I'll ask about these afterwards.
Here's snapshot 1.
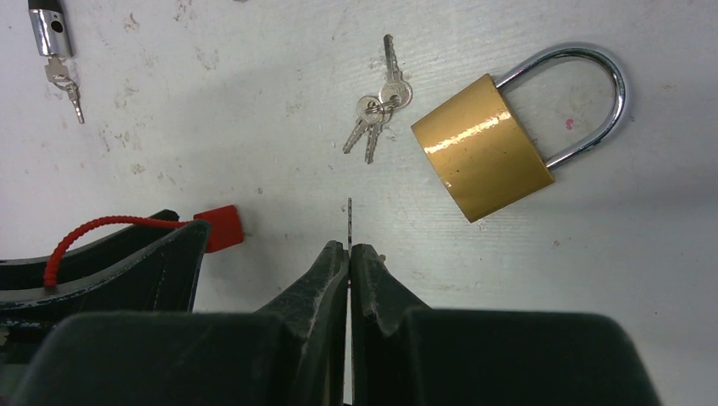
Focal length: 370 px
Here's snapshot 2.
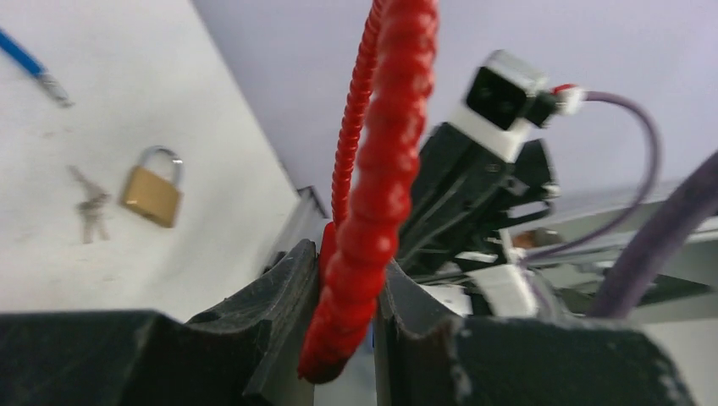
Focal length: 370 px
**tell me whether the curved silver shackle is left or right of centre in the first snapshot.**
right

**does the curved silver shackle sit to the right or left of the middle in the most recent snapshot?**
left

